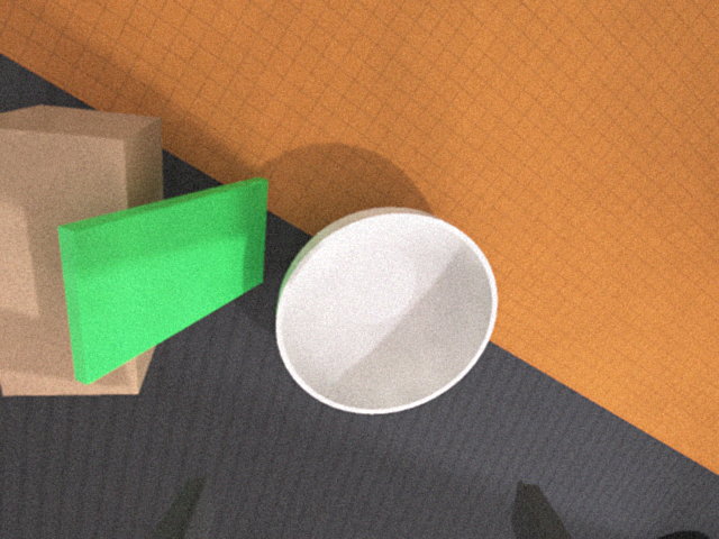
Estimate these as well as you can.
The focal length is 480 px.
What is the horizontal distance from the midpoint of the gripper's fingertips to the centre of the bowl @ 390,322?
0.030 metres
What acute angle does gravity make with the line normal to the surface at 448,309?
50°
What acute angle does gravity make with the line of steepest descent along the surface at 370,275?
90°
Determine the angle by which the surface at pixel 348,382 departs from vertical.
20°
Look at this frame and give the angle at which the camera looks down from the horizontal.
64°
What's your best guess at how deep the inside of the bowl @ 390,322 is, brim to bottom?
0.037 metres
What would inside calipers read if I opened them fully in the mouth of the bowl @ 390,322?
0.090 metres
